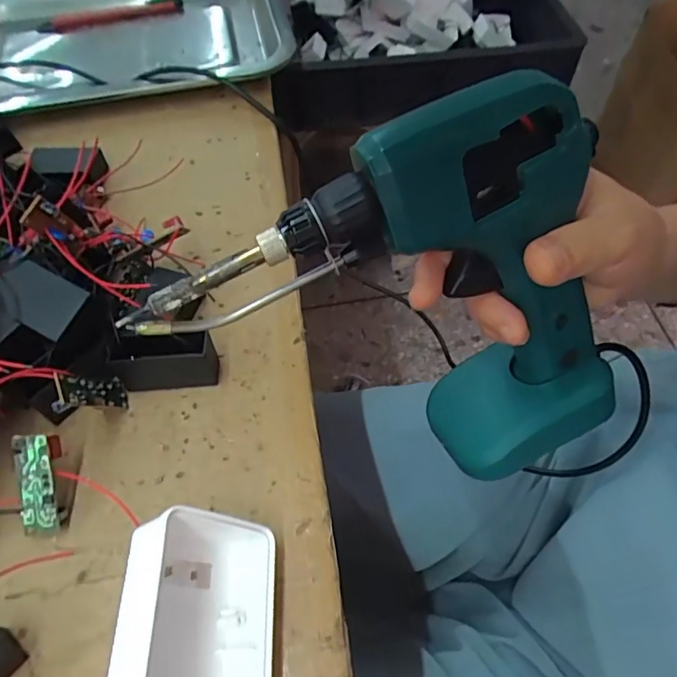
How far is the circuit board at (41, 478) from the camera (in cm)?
24.0
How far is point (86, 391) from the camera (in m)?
0.26
